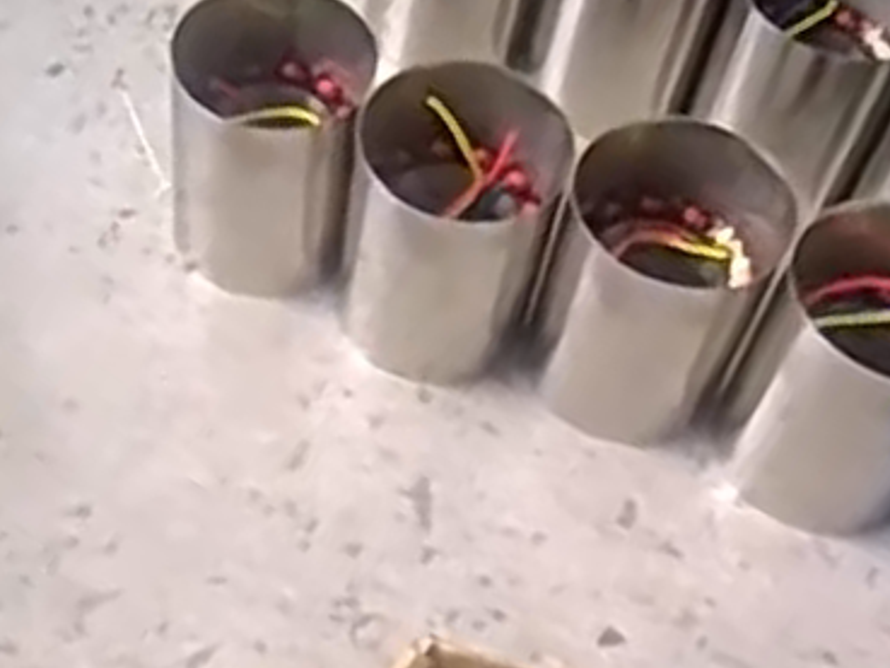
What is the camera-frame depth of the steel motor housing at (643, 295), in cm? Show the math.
Edge pixels: (723, 128), (564, 421)
True size across the line of sight ≈ 19.4 cm
Size in the image = √((723 − 564)² + (421 − 128)²) = 333 px
Focal length ≈ 1620 px
Depth = focal length × true size / size in the image = 1620 × 19.4 / 333 = 94.4 cm
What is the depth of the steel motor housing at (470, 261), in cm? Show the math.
Edge pixels: (453, 61), (453, 385)
True size across the line of sight ≈ 19.3 cm
Size in the image = 385 − 61 = 324 px
Depth = focal length × true size / size in the image = 1620 × 19.3 / 324 = 96.5 cm
